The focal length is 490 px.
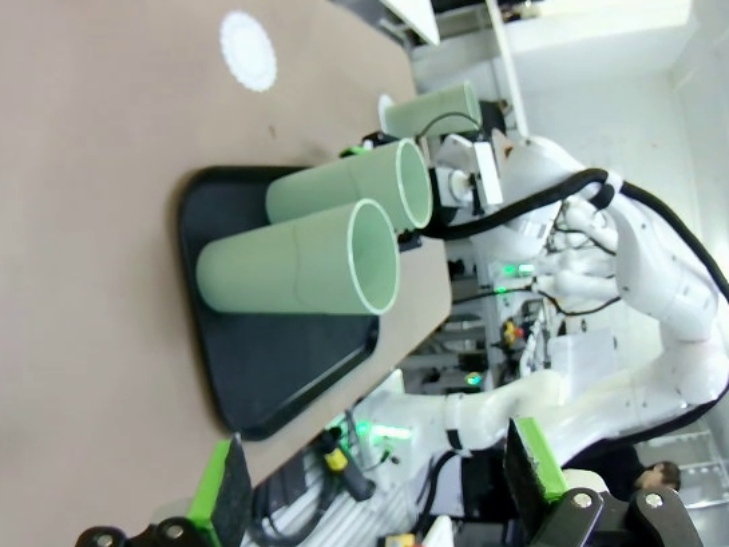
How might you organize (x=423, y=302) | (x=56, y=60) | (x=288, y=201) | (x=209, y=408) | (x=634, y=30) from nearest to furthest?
(x=56, y=60) → (x=209, y=408) → (x=288, y=201) → (x=423, y=302) → (x=634, y=30)

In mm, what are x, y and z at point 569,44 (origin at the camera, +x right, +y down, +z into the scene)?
(1624, -1775, 3291)

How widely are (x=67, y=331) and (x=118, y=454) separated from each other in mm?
100

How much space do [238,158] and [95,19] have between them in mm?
204

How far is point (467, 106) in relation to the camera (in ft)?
2.47

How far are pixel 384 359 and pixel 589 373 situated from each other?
1823mm

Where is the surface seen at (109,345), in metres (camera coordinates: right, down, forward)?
(-0.186, 0.054, 0.320)

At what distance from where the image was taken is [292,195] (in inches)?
18.96

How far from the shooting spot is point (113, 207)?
0.33 meters

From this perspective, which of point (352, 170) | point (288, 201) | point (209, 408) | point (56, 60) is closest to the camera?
point (56, 60)

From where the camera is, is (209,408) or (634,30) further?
(634,30)

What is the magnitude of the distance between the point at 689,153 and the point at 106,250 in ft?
16.78

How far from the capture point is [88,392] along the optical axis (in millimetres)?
298

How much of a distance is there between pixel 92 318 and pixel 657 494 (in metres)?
0.34

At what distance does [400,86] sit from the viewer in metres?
0.94

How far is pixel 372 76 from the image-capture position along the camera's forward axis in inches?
31.93

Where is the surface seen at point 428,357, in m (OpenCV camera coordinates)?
(0.342, 0.446, 2.539)

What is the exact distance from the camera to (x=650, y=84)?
12.682ft

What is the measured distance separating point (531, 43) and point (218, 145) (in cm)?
365.3

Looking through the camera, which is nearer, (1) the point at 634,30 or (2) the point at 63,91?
(2) the point at 63,91

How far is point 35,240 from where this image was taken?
272mm

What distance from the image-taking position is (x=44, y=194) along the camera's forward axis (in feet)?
0.92

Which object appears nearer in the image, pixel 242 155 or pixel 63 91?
pixel 63 91
